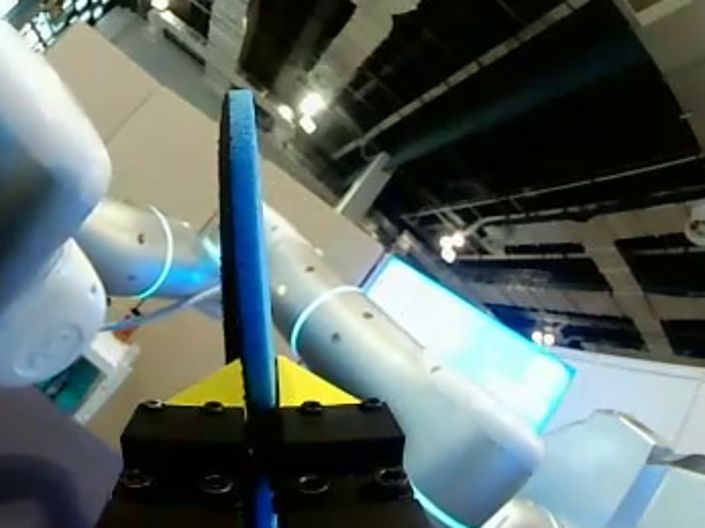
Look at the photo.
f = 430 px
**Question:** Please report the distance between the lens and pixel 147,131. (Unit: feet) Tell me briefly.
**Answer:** Pixel 147,131 is at a depth of 6.7ft.

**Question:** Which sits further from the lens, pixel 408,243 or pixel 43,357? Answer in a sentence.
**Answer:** Seen from the camera, of pixel 43,357 and pixel 408,243 the further one is pixel 408,243.

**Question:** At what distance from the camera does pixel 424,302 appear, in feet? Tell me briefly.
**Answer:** From the viewpoint of this photo, pixel 424,302 is 6.2ft away.

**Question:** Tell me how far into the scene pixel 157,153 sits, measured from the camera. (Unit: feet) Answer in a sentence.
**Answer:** Relative to the camera, pixel 157,153 sits at a depth of 6.7ft.

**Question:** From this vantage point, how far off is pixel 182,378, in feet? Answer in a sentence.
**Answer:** From the look of it, pixel 182,378 is 6.3ft from the camera.

